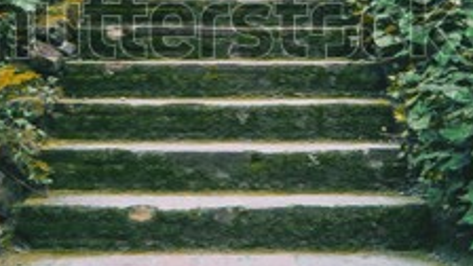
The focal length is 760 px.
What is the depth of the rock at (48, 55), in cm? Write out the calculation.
Edges: (27, 57), (64, 57)
Actual span ≈ 20.1 cm
Span in pixels = 64 - 27 = 37 px
Distance from the camera = focal length · actual span / span in pixels = 760 · 20.1 / 37 = 412.9 cm
